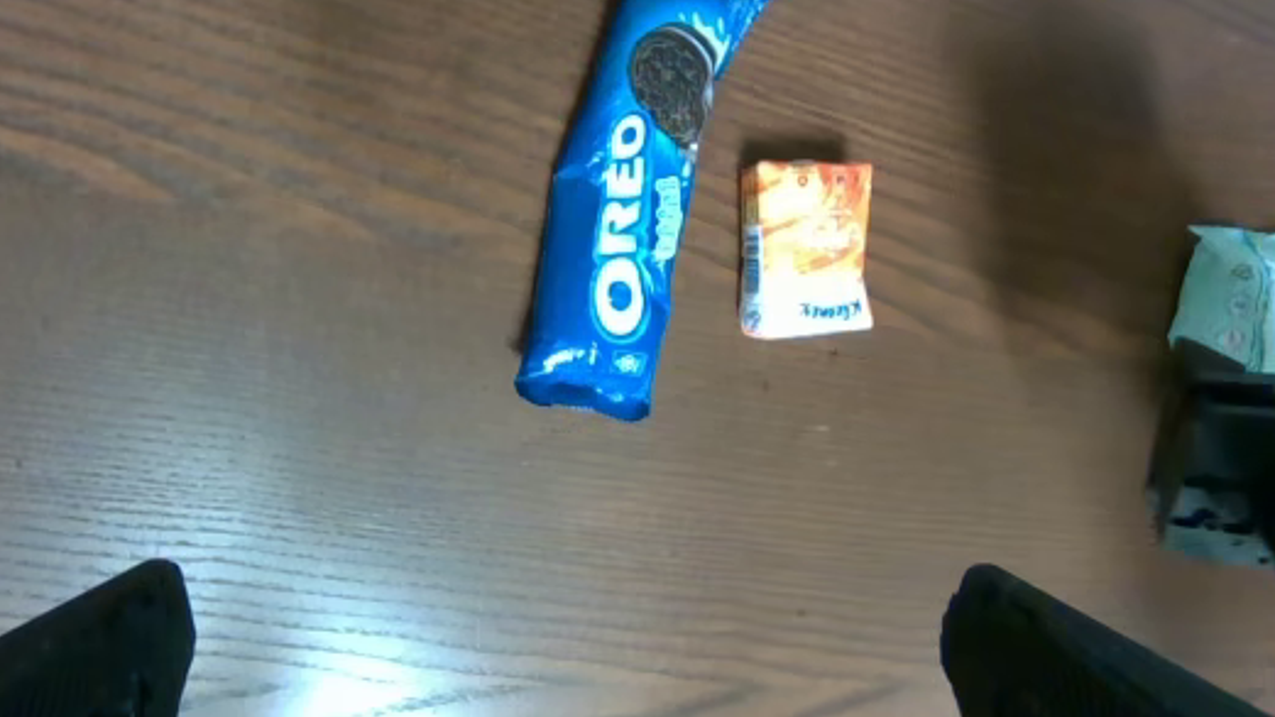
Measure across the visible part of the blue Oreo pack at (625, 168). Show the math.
True size ≈ 5.3 cm
Endpoints: (563, 150), (690, 187)
Size in the image = sqrt((690 - 563)^2 + (187 - 150)^2) = 132 px
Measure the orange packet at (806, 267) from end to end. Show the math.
True size ≈ 7.2 cm
Endpoints: (806, 162), (806, 334)
Size in the image = 334 - 162 = 172 px
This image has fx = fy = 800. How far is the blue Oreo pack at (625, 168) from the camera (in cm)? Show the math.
Depth = focal length * true size / size in the image = 800 * 5.3 / 132 = 32.1 cm
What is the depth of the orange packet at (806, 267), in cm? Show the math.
Depth = focal length * true size / size in the image = 800 * 7.2 / 172 = 33.5 cm
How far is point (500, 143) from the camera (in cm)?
32.2
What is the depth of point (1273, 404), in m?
0.270
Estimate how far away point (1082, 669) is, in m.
0.071
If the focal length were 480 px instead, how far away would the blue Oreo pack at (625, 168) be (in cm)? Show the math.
Depth = focal length * true size / size in the image = 480 * 5.3 / 132 = 19.3 cm
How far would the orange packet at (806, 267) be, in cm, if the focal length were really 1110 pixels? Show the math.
Depth = focal length * true size / size in the image = 1110 * 7.2 / 172 = 46.5 cm
